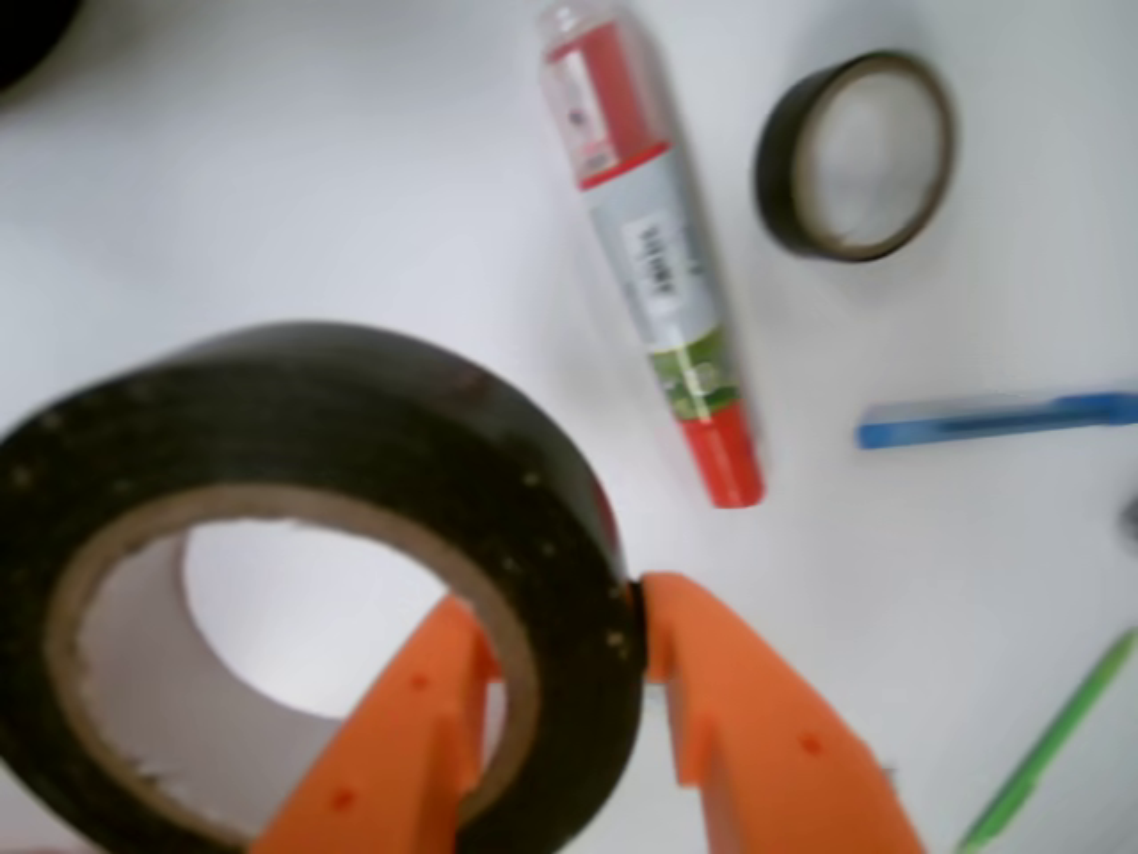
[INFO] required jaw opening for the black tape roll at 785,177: 2.0 inches.
